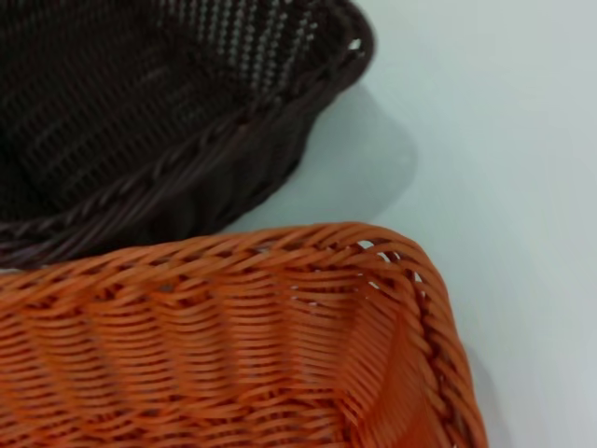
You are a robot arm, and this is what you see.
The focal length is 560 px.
(1) How much farther away does the surface at 524,231 sit than the surface at 550,409?
Solution: The offset in depth of the surface at 524,231 relative to the surface at 550,409 is 4.8 cm.
(2) Please report the distance between the lens and the surface at 159,75.
Solution: The distance from the camera to the surface at 159,75 is 39.2 cm.
(3) What is the Euclidean distance between the surface at 515,49 and the surface at 98,137?
Solution: As the crow flies, the surface at 515,49 to the surface at 98,137 is 28.4 cm.
(4) Tell me how far into the scene the surface at 515,49 sits, measured from the camera.
Solution: The surface at 515,49 appears at a camera distance of 38.9 cm.
(5) If I drew a straight line from the surface at 355,175 to the surface at 159,75, how long would it be?
Solution: Measured in 3D, the distance from the surface at 355,175 to the surface at 159,75 is 15.9 cm.
(6) how far between the surface at 550,409 and the surface at 455,157
Solution: The distance from the surface at 550,409 to the surface at 455,157 is 15.1 cm.
(7) At what distance from the camera does the surface at 455,157 appear?
Solution: The estimated depth of the surface at 455,157 from the camera is 34.6 cm.
